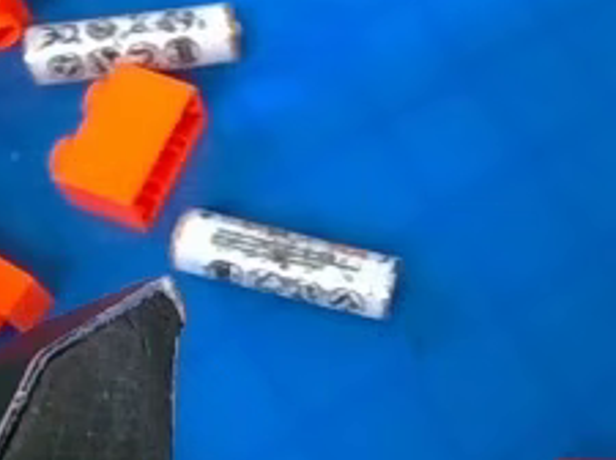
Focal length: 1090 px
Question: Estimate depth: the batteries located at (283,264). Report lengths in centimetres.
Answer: Maybe 21 centimetres.

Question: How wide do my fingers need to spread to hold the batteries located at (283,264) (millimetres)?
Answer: I'd say 13 millimetres.

